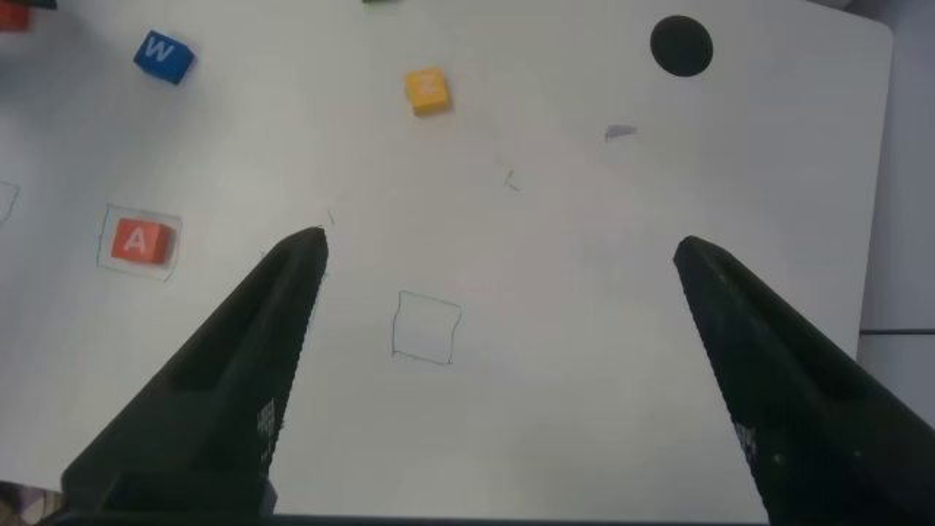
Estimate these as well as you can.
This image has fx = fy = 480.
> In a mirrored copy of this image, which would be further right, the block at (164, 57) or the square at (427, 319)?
The block.
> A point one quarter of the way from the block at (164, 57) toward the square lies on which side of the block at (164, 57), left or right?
Right.
